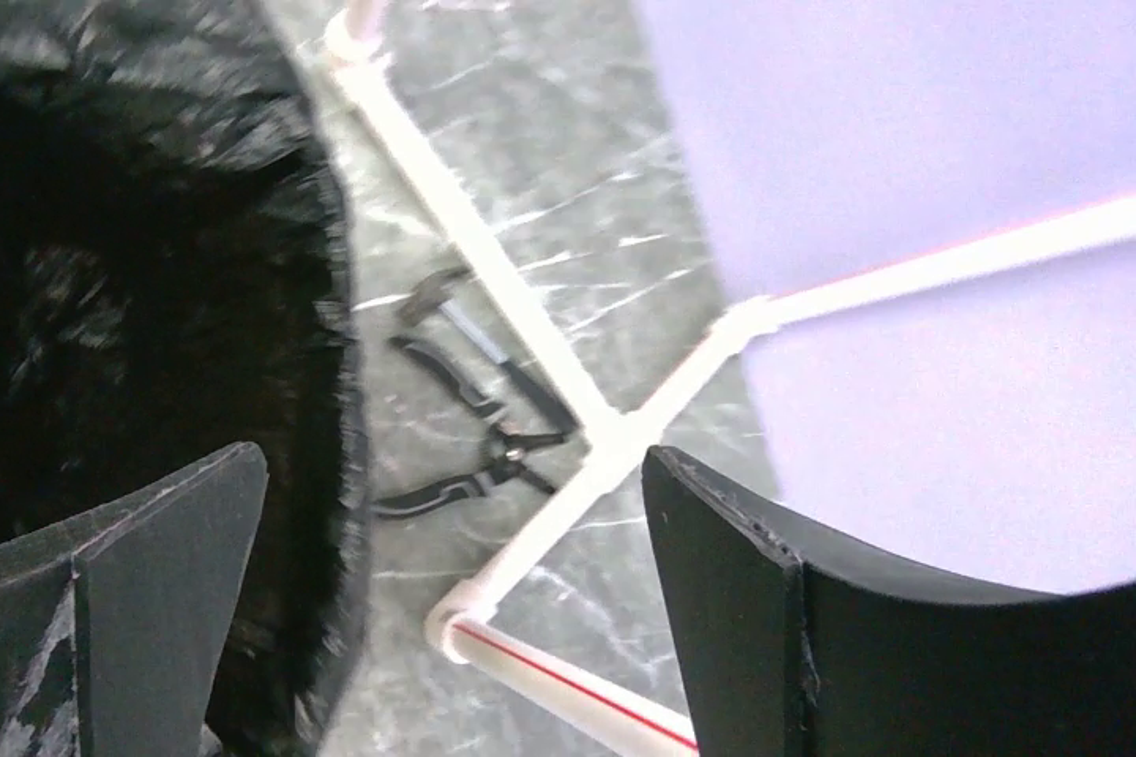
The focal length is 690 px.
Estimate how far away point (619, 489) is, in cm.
57.1
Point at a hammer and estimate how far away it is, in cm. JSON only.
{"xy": [431, 295], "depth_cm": 51.0}
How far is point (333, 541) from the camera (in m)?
0.184
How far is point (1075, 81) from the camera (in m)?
0.394
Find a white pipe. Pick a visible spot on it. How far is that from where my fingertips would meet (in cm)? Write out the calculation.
Where the fingertips would meet: at (452, 461), depth ≈ 14.9 cm
White pipe: at (627, 721), depth ≈ 27.9 cm
Ahead = object depth − fingertip depth = 27.9 − 14.9 = 13.0 cm
Right of the fingertips ≈ 6.6 cm
Down from the fingertips ≈ 12.3 cm
Straight-line distance = √(ahead² + right² + down²) = √(13.0² + 6.6² + 12.3²) = 19.1 cm
